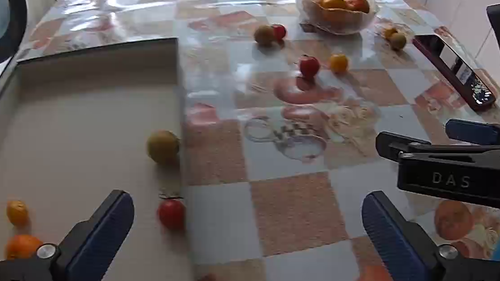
In the real world, how wide is the yellow-green round fruit located at column 162, row 146?
A) 0.025 meters
B) 0.012 meters
C) 0.005 meters
D) 0.003 meters
A
So how far away from us is the yellow-green round fruit located at column 162, row 146 in this picture?
A) 0.201 meters
B) 0.293 meters
A
Guess how far the grey tray located at column 74, row 129 is from the lens.
A) 0.405 meters
B) 0.228 meters
C) 0.719 meters
D) 1.276 meters
B
